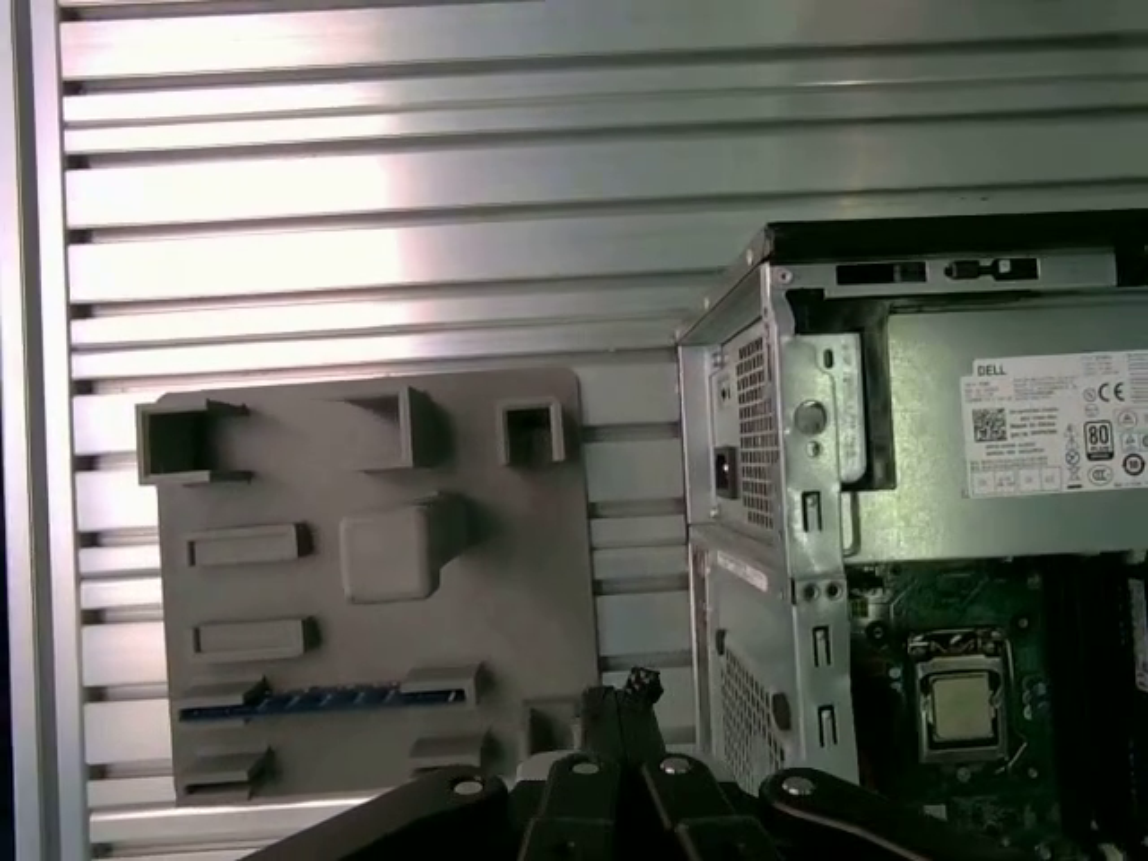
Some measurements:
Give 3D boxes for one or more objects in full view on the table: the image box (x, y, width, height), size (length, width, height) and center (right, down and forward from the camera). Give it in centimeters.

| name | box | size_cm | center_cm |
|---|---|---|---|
| gray plastic tray | [138, 370, 459, 434] | [21.5, 20.3, 14.6] | [-9.9, 7.4, 29.3] |

